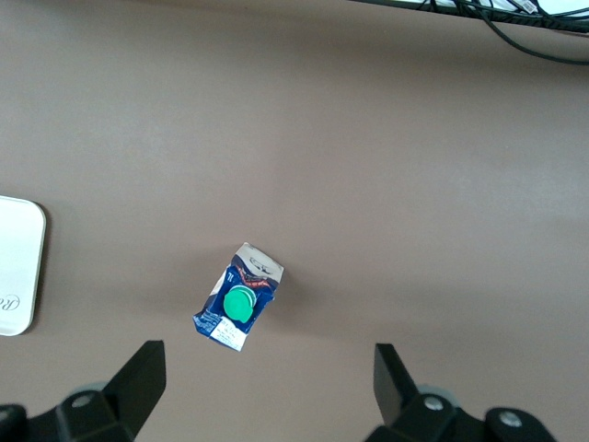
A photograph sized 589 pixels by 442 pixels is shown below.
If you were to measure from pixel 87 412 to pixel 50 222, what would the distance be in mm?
572

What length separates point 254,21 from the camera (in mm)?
539

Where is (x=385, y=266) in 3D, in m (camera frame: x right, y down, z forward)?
(0.139, 0.069, 0.560)

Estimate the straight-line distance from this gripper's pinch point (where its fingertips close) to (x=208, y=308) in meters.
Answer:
0.228

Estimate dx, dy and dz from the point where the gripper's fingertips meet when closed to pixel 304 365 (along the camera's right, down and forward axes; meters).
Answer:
(0.022, 0.170, 0.408)

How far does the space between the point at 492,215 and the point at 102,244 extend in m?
0.618

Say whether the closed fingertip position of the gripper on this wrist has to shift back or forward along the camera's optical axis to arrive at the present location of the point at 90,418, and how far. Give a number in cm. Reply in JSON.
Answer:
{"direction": "back", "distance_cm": 6.5}

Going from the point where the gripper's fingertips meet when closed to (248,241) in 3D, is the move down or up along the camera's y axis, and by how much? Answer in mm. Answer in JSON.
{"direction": "up", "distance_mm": 29}

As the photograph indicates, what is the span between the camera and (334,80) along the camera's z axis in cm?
54.3

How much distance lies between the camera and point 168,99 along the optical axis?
548 mm

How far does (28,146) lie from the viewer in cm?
55.6

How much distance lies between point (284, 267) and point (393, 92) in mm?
318

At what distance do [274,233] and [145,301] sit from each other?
0.235 m

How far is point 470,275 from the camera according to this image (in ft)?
1.835

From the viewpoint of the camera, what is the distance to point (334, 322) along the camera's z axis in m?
0.566

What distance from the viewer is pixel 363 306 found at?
0.564 metres

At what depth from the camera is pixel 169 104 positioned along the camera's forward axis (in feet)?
1.801

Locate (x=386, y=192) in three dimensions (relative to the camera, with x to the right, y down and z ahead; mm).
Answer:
(138, -46, 553)

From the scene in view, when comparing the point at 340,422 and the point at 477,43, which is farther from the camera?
the point at 340,422

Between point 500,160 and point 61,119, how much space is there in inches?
27.06

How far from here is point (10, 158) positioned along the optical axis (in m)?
0.557

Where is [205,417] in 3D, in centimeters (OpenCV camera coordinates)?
(-15.0, 32.0, 58.0)

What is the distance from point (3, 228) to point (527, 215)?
82.6 centimetres
